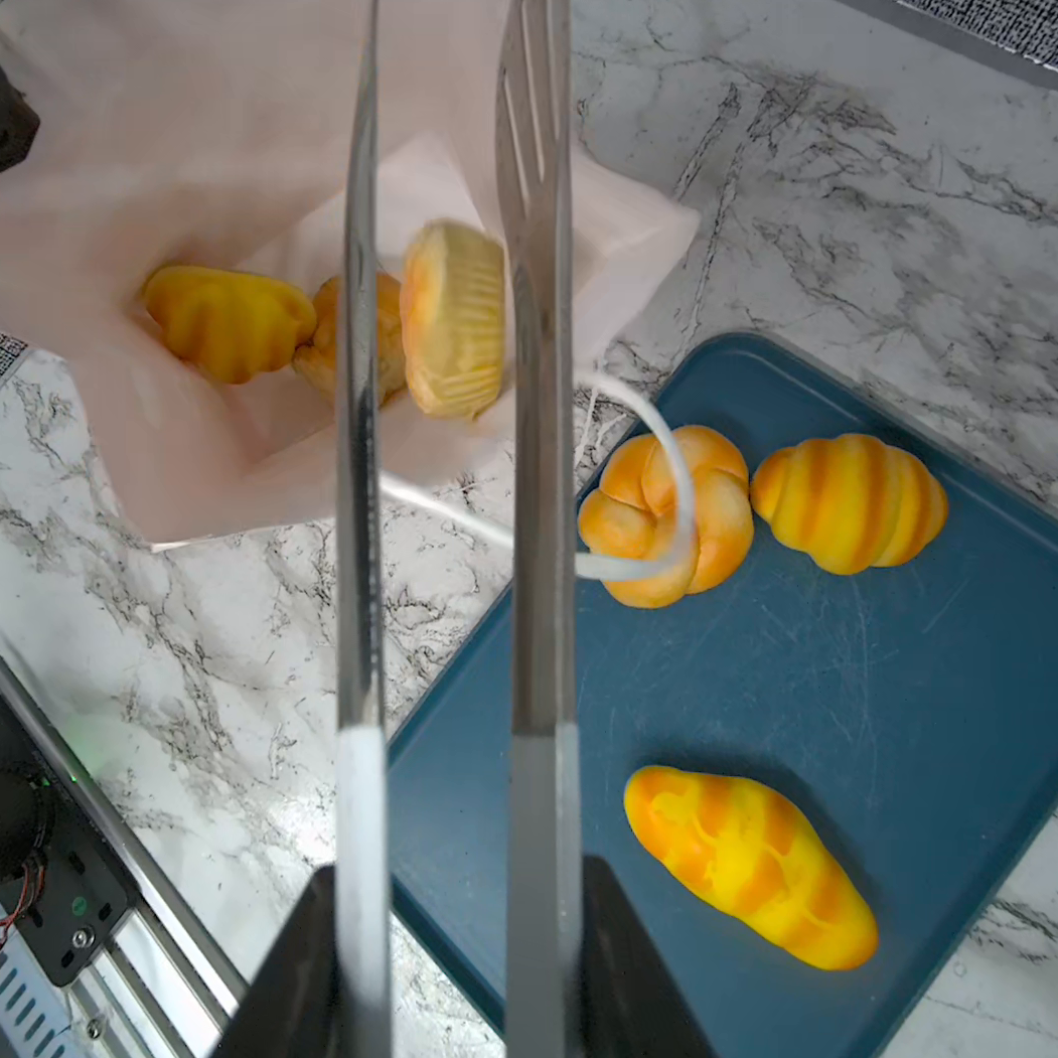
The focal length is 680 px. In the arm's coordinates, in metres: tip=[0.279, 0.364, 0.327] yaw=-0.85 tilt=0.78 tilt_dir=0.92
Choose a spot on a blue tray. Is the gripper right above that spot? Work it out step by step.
Blue tray: pixel (919, 695)
Where the gripper would land: (459, 909)
Error right in the image ≈ 0.189 m
Error up in the image ≈ 0.046 m
Image right, in the arm's axes = (cos(yaw), sin(yaw)) = (cos(-0.85), sin(-0.85)) = (0.660, -0.751)
Image up, in the arm's axes = (-sin(yaw), cos(yaw)) = (0.751, 0.660)
Move = error right × image right + error up × image up = 0.189 × (0.660, -0.751) + 0.046 × (0.751, 0.660) = (0.159, -0.112) m
New position = tip + move = (0.279, 0.364) + (0.159, -0.112) = (0.438, 0.252) m
Length of the move = √(0.159² + (-0.112)²) = 0.194 m
Lined up (within 0.02 m)? 0.194 ≥ 0.02, so no
